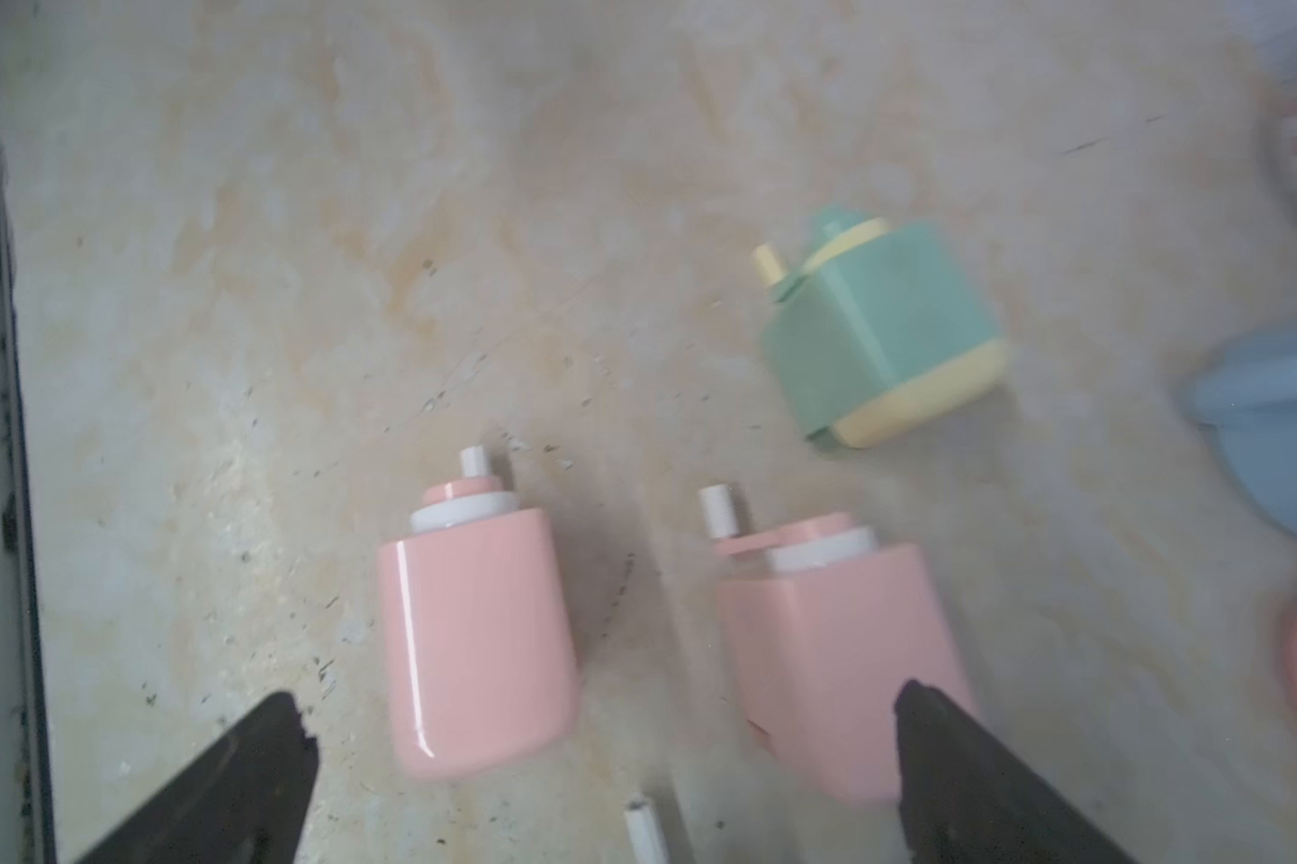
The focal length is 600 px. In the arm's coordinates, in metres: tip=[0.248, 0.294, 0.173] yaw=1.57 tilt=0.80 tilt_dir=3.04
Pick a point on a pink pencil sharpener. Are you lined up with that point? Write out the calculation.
Pink pencil sharpener: pixel (472, 607)
Where the gripper would land if lowered straight down: (578, 644)
Gap right in the image ≈ -0.031 m
Gap up in the image ≈ 0.010 m
Image right, in the arm's axes = (cos(yaw), sin(yaw)) = (cos(1.57), sin(1.57)) = (0.001, 1.000)
Image up, in the arm's axes = (-sin(yaw), cos(yaw)) = (-1.000, 0.001)
Move = gap right * image right + gap up * image up = -0.031 * (0.001, 1.000) + 0.010 * (-1.000, 0.001) = (-0.010, -0.031) m
Goal = tip + move = (0.248, 0.294) + (-0.010, -0.031) = (0.238, 0.263) m
Length of the move = sqrt((-0.010)^2 + (-0.031)^2) = 0.033 m
Lined up (within 0.02 m)? 0.033 >= 0.02, so no
